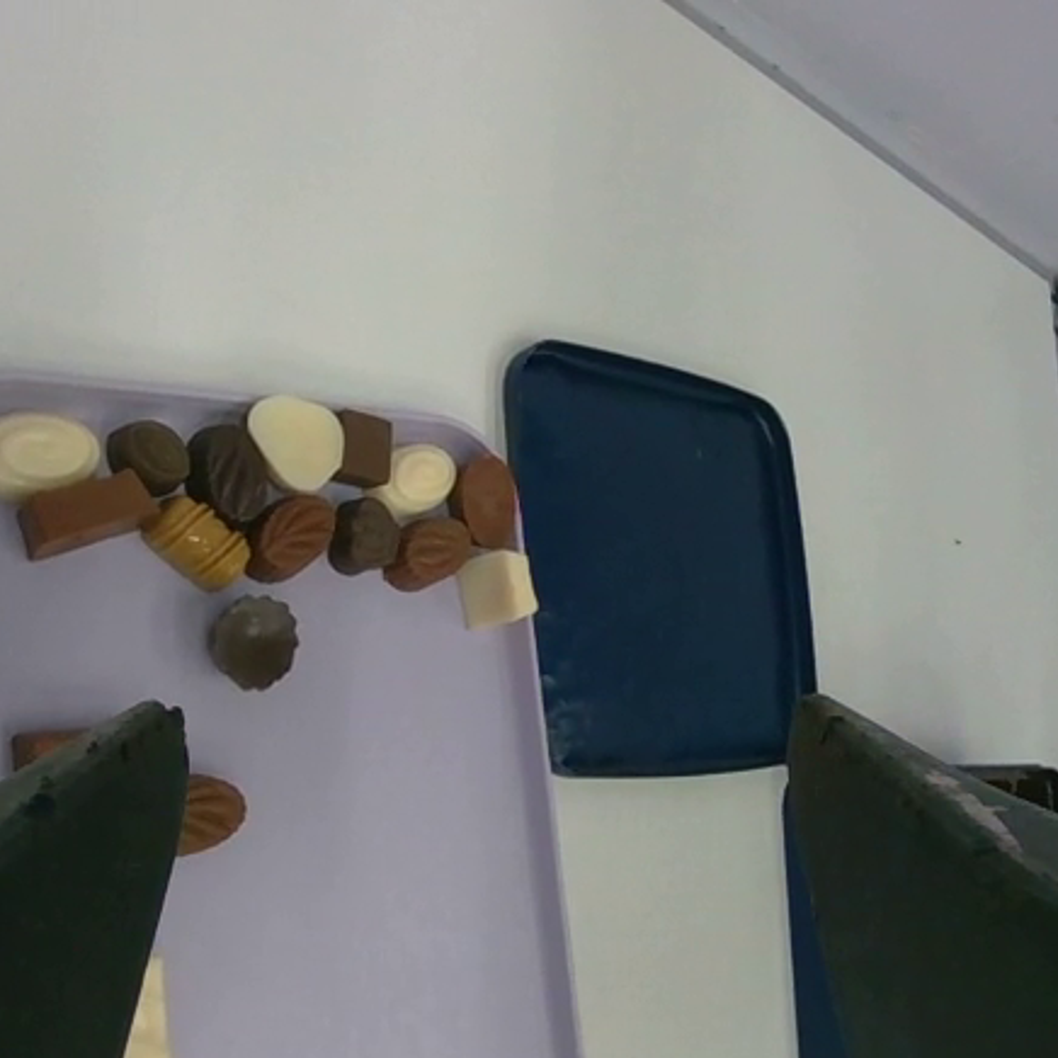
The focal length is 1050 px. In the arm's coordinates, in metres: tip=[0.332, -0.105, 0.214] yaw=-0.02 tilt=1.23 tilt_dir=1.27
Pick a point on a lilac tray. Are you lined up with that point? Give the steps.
Lilac tray: at (362, 933)
Spot straight below the gripper: (64, 788)
Gap right in the image ≈ 0.102 m
Gap up in the image ≈ -0.044 m
Image right, in the arm's axes = (cos(yaw), sin(yaw)) = (cos(-0.02), sin(-0.02)) = (1.000, -0.020)
Image up, in the arm's axes = (-sin(yaw), cos(yaw)) = (0.020, 1.000)
Move = gap right × image right + gap up × image up = 0.102 × (1.000, -0.020) + (-0.044) × (0.020, 1.000) = (0.101, -0.046) m
Goal = tip + move = (0.332, -0.105) + (0.101, -0.046) = (0.433, -0.151) m
Length of the move = √(0.101² + (-0.046)²) = 0.111 m
Lined up (within 0.02 m)? 0.111 ≥ 0.02, so no
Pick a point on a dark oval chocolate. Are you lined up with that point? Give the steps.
Dark oval chocolate: at (226, 462)
Spot straight below the gripper: (64, 788)
Gap right in the image ≈ 0.036 m
Gap up in the image ≈ 0.104 m
Image right, in the arm's axes = (cos(yaw), sin(yaw)) = (cos(-0.02), sin(-0.02)) = (1.000, -0.020)
Image up, in the arm's axes = (-sin(yaw), cos(yaw)) = (0.020, 1.000)
Move = gap right × image right + gap up × image up = 0.036 × (1.000, -0.020) + 0.104 × (0.020, 1.000) = (0.038, 0.103) m
Goal = tip + move = (0.332, -0.105) + (0.038, 0.103) = (0.370, -0.002) m
Length of the move = √(0.038² + 0.103²) = 0.110 m
Lined up (within 0.02 m)? 0.110 ≥ 0.02, so no
